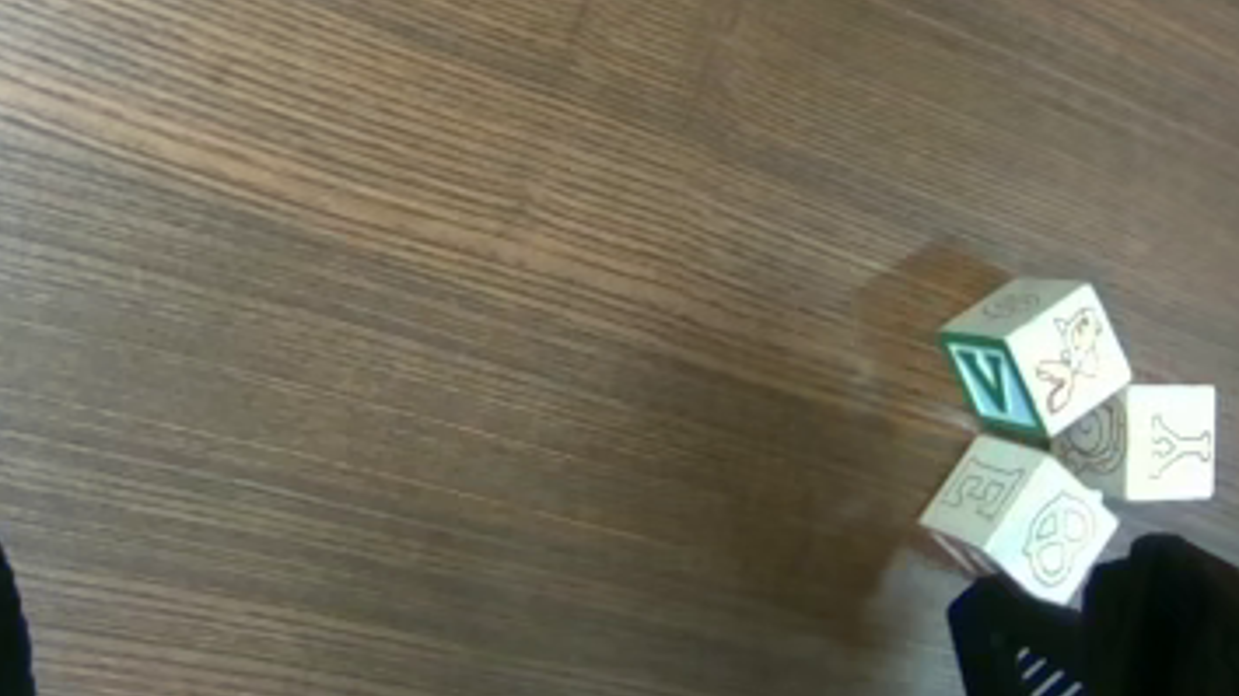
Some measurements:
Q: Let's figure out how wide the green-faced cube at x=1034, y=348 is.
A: Roughly 4.0 centimeters
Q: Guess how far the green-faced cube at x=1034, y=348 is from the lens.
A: Roughly 28.4 centimeters
